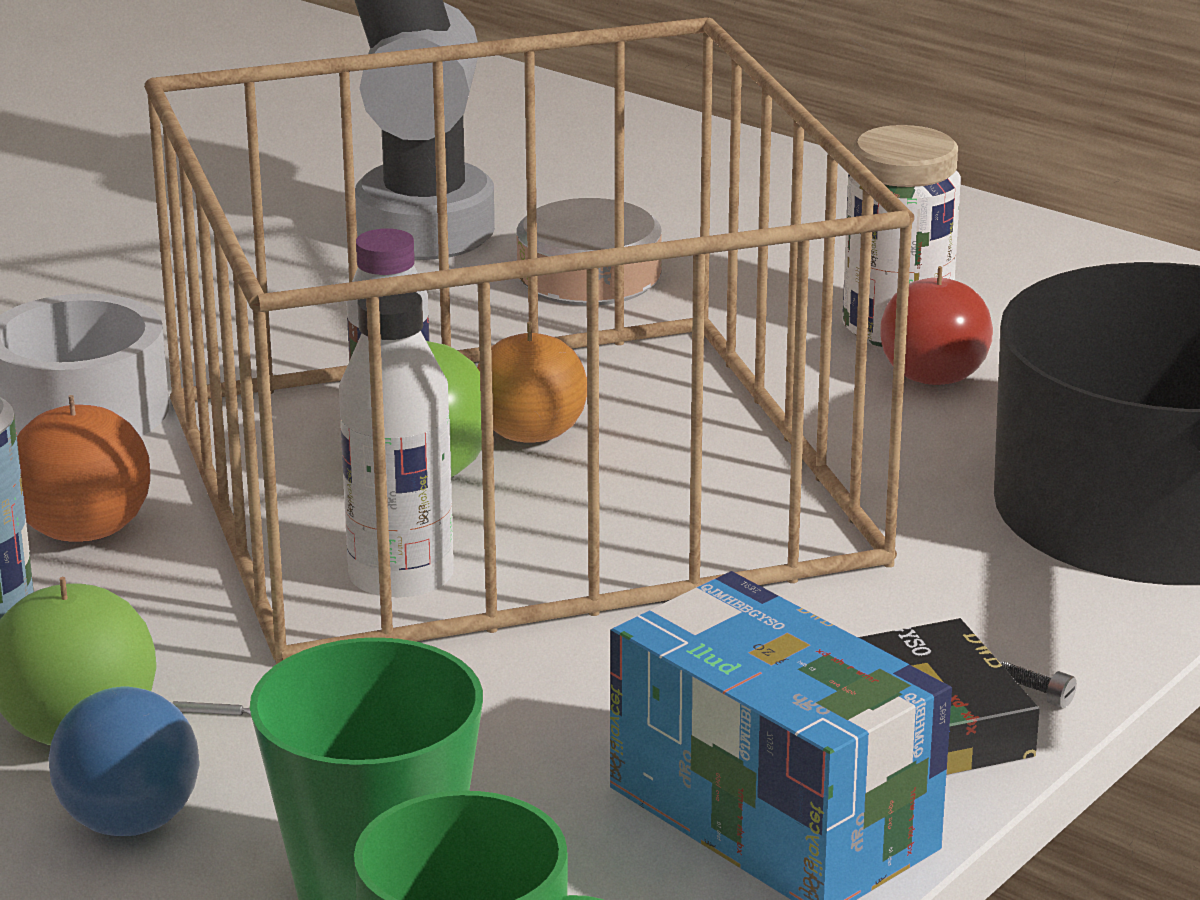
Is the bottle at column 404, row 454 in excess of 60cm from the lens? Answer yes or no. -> Yes.
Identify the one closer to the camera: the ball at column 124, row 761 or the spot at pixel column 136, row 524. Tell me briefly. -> Closer: the ball at column 124, row 761
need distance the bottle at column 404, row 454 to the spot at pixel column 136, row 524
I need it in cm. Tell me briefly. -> ~18cm
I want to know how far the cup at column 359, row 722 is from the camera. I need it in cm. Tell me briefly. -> Depth: 118cm.
